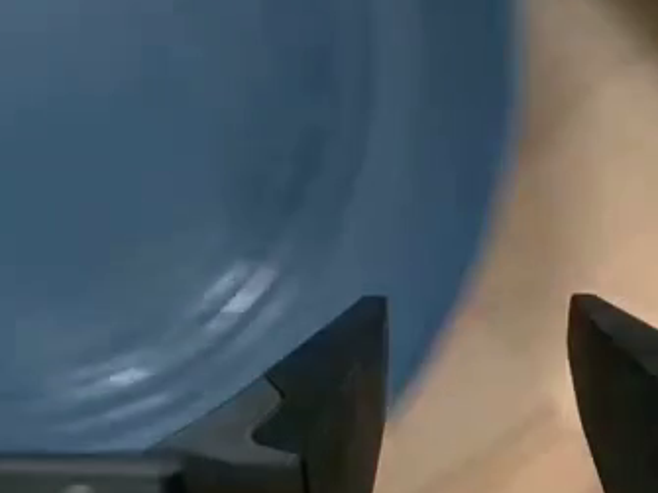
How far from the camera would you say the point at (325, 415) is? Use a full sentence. The image puts the point at (325, 415) at a depth of 2.6 inches.
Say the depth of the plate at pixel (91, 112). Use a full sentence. Along the camera's viewing axis, the plate at pixel (91, 112) is 5.9 inches out.
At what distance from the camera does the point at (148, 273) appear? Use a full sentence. From where the picture was taken, the point at (148, 273) is about 6.2 inches away.
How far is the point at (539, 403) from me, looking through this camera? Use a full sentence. Looking through the camera, the point at (539, 403) is about 5.9 inches away.
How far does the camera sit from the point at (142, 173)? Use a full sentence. Judging by eye, the point at (142, 173) is 5.9 inches from the camera.
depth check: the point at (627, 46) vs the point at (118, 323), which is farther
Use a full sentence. Given the point at (627, 46) and the point at (118, 323), the farther one from the lens is the point at (118, 323).
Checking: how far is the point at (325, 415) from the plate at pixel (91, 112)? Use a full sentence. Between the point at (325, 415) and the plate at pixel (91, 112), the distance is 4.3 inches.
